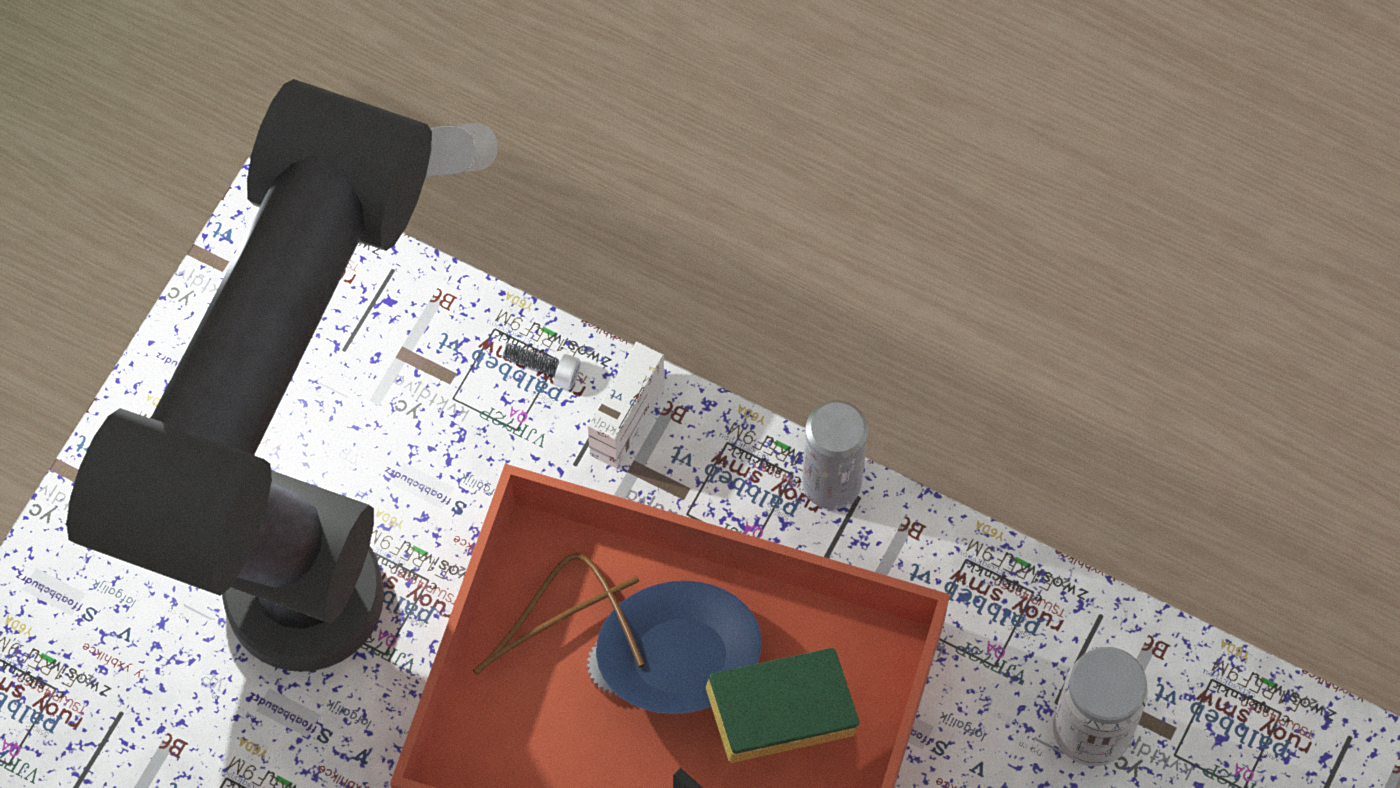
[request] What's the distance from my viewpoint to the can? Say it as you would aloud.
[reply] Two hundred ninety-seven centimetres.
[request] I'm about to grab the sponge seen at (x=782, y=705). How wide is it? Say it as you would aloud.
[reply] Eight centimetres.
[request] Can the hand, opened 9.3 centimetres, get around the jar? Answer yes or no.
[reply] Yes.
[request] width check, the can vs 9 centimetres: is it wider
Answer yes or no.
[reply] No.
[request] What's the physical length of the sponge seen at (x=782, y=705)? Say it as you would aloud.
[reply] Twelve centimetres.
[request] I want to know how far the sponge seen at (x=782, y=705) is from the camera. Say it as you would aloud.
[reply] Two hundred ninety-four centimetres.
